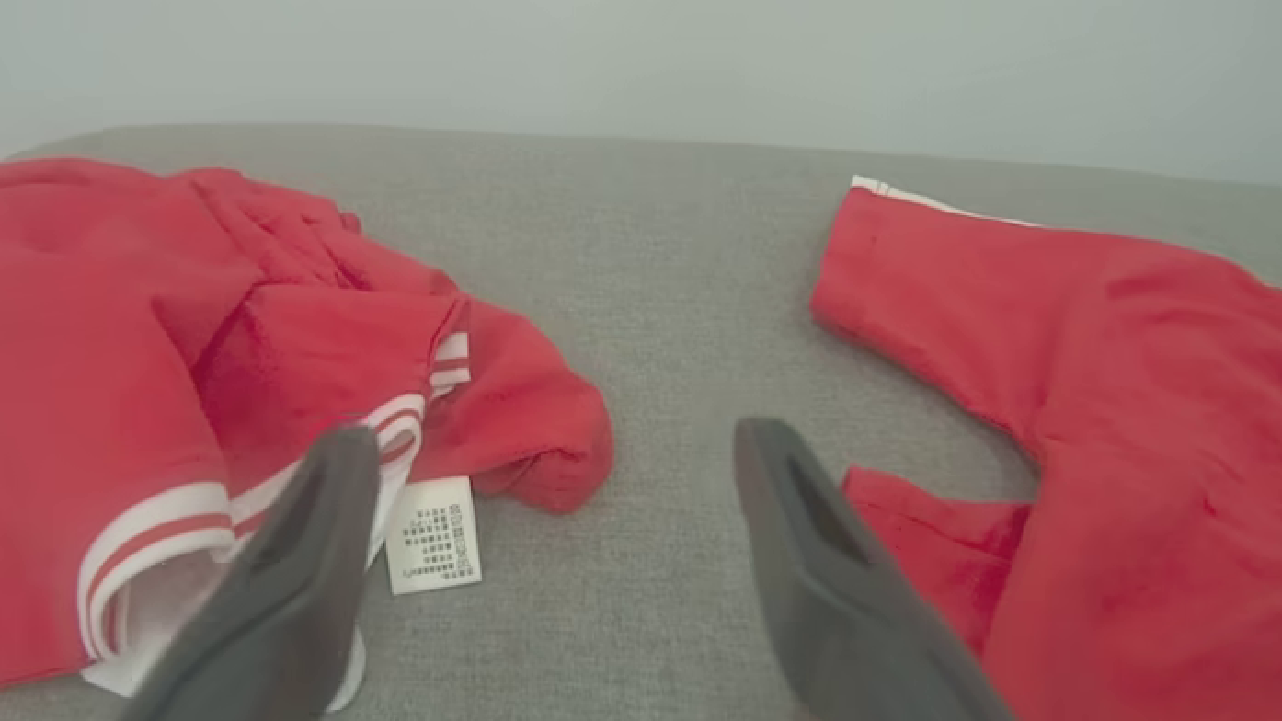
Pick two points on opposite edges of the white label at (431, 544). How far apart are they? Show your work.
Real size: about 3.0 cm
Endpoints: (423, 482), (437, 588)
Apparent size = sqrt((437 - 423)^2 + (588 - 482)^2) = 107 px
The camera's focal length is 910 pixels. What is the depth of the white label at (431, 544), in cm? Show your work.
Distance from the camera = focal length * real size / apparent size = 910 * 3.0 / 107 = 25.5 cm
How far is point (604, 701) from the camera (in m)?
0.240
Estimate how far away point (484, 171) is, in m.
0.451
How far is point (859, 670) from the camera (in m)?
0.073
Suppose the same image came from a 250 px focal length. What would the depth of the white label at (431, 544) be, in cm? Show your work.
Distance from the camera = focal length * real size / apparent size = 250 * 3.0 / 107 = 7.0 cm
